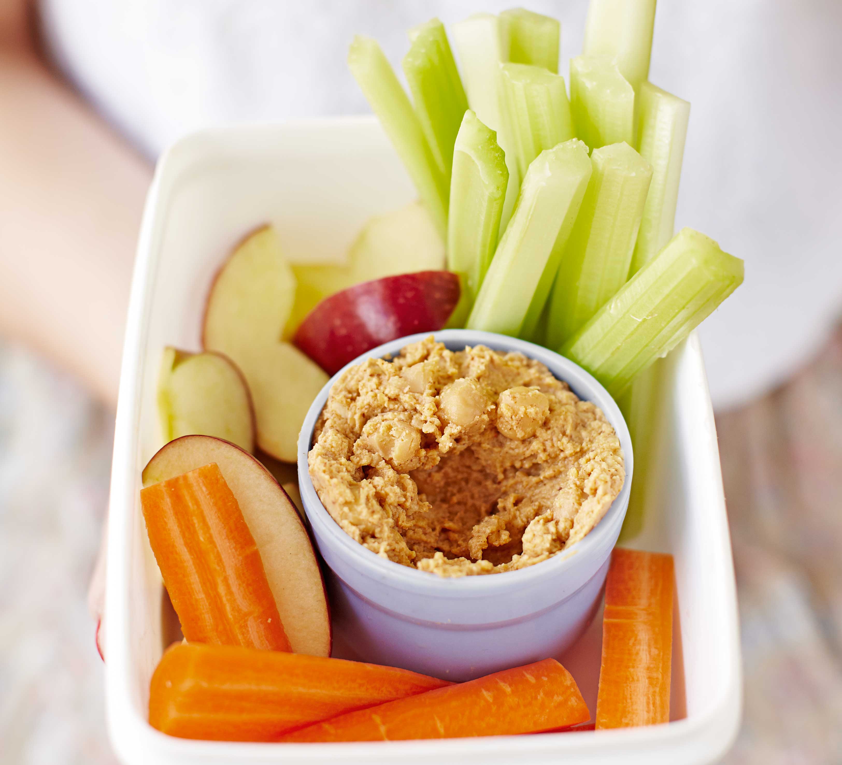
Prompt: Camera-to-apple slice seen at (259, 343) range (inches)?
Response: 12.1

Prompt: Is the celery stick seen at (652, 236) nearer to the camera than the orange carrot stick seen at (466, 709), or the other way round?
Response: orange carrot stick

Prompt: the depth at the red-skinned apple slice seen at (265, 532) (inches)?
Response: 9.9

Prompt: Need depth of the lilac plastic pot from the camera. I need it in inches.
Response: 9.1

